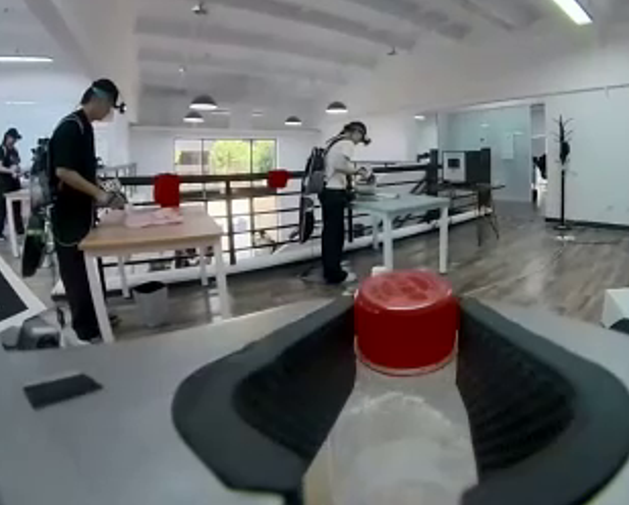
> What's the z-distance of pixel 418,102 from the camera? Round it.
Close to 5.3 meters.
> What's the range from the camera to pixel 538,261? Round it.
2.8 meters.
> Tell me the distance between pixel 251,261 and pixel 375,29. Round it.
They're about 4.4 meters apart.
> For this image, determine the depth of pixel 251,261. Round it.
About 3.4 meters.
> Camera-to-pixel 210,94 range? Round it.
Somewhere near 5.8 meters.
> Camera-to-pixel 444,153 range? Round it.
About 3.8 meters.
> How long would a straight line from pixel 281,72 to pixel 210,94 be? Round it.
About 1.6 meters, straight-line.
